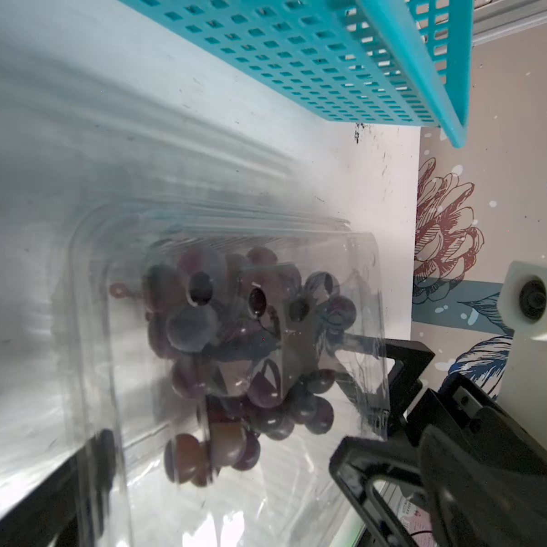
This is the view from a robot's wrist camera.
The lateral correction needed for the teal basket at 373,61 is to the right.
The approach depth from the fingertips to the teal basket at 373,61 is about 0.098 metres.
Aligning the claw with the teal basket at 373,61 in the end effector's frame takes 0.047 metres to the right and 0.103 metres up.
